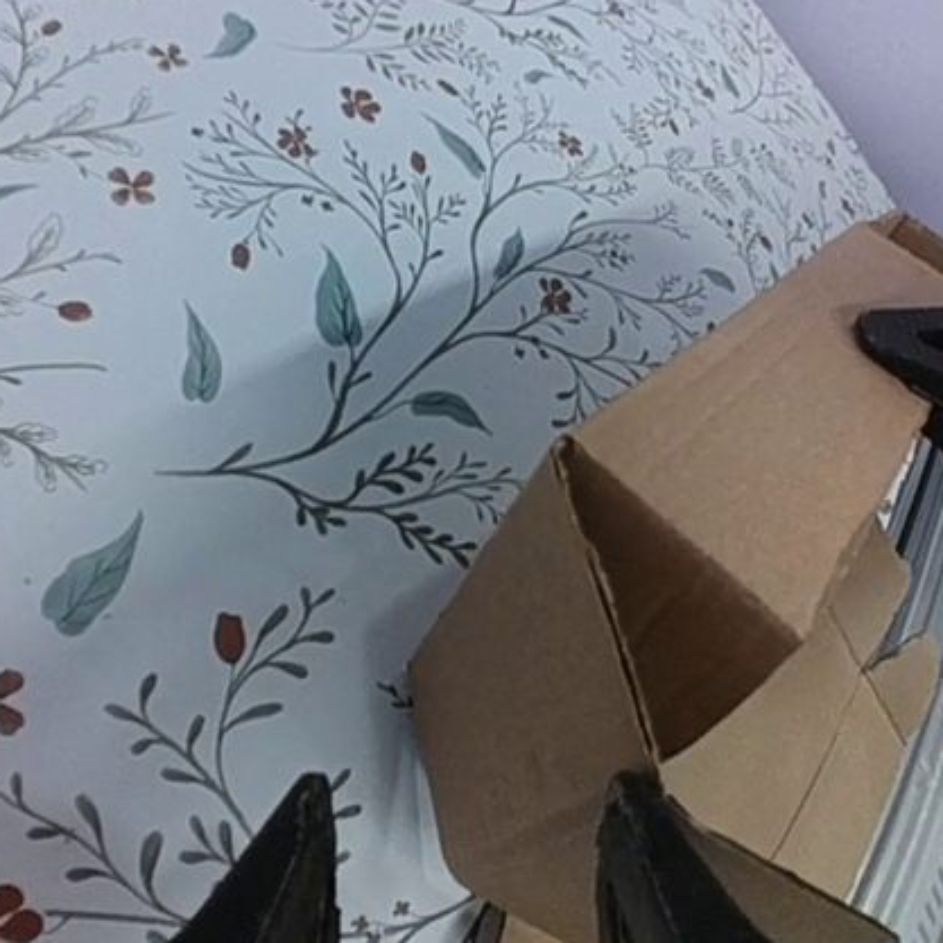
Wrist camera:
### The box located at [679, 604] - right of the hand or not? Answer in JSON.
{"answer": true}

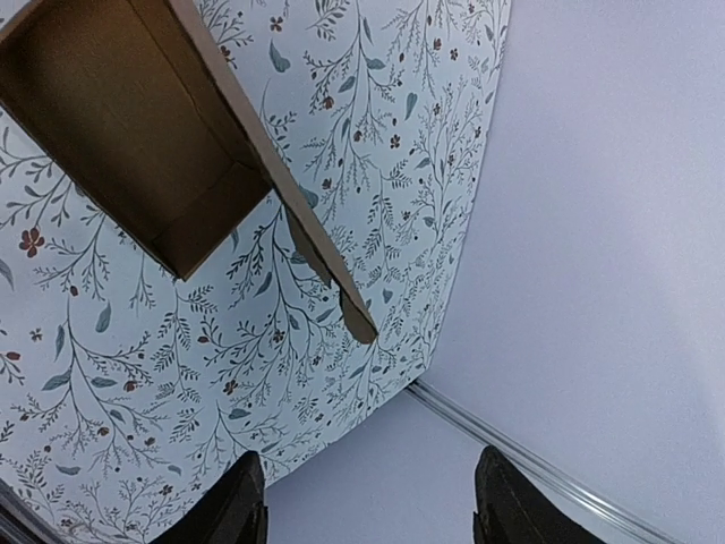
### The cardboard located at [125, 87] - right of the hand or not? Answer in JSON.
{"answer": false}

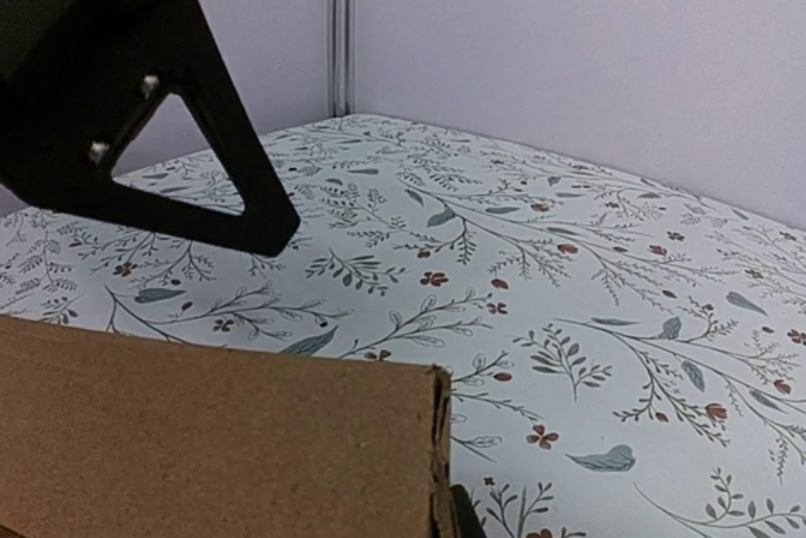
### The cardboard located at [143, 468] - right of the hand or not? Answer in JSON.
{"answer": false}

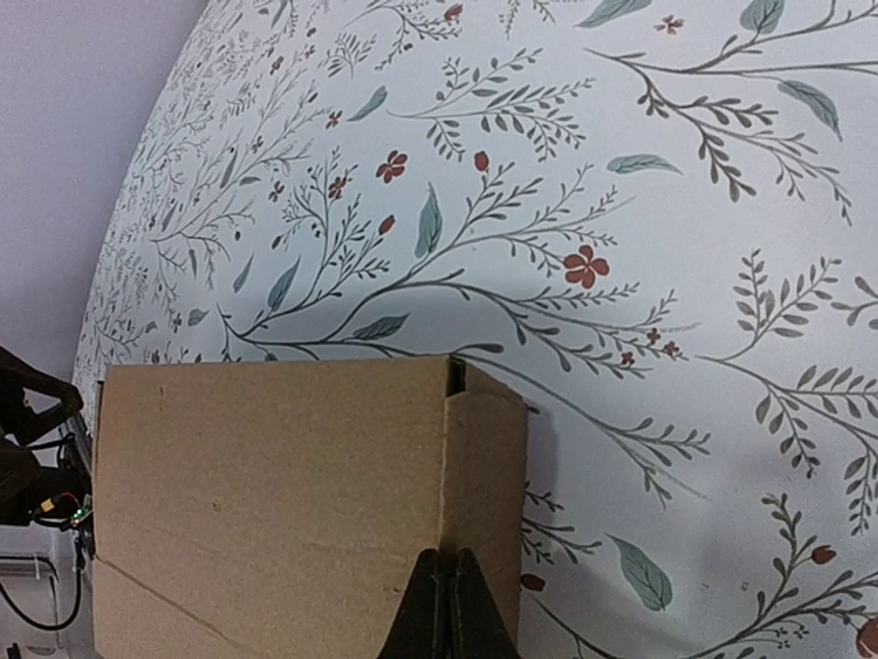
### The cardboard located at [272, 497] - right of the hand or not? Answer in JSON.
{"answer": false}

